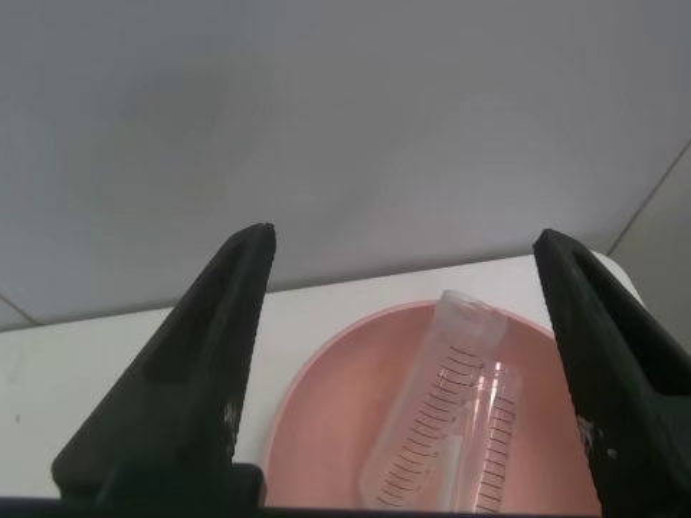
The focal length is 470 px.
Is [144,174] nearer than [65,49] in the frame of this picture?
No

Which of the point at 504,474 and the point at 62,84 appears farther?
the point at 504,474

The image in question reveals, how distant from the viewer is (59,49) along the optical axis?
0.544 feet

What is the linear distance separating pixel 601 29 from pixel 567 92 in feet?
0.10

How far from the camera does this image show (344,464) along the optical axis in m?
0.23

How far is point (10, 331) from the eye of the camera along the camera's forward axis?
30.3 centimetres

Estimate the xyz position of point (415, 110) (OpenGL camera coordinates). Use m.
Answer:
(0.032, 0.067, -0.209)

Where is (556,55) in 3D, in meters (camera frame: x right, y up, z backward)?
(0.091, 0.087, -0.197)

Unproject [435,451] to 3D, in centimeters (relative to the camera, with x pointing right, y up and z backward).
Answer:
(4.5, -9.5, -22.8)

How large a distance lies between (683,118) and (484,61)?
13.1 cm

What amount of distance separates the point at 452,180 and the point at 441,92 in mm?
59

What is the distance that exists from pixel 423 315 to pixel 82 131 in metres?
0.17

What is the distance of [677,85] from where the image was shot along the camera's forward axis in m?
0.22

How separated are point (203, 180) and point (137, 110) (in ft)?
0.14

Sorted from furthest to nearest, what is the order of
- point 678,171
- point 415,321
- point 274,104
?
1. point 678,171
2. point 415,321
3. point 274,104

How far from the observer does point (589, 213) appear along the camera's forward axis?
298 millimetres

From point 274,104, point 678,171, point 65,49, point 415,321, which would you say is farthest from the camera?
point 678,171

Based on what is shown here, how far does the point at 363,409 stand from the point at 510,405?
7.2 centimetres

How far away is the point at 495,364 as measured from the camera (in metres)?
0.23

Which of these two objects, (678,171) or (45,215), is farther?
(678,171)

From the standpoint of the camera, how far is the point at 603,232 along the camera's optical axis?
1.042 ft

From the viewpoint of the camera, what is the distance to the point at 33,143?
0.636 ft

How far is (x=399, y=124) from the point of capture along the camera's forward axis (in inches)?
8.46
